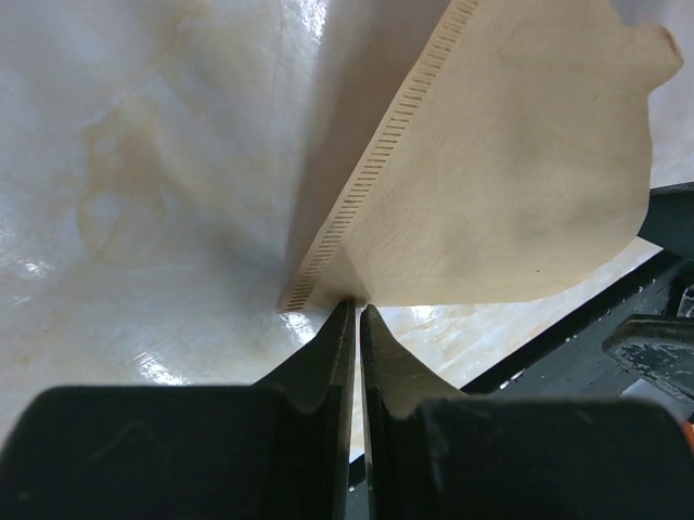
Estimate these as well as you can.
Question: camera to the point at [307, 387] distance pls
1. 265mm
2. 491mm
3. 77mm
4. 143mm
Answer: 3.

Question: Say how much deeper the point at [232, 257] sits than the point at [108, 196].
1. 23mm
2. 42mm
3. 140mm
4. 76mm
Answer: 1.

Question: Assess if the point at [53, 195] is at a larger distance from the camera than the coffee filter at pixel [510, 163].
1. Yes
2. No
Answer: 2.

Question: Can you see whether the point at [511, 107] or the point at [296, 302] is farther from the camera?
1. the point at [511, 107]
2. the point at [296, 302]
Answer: 2.

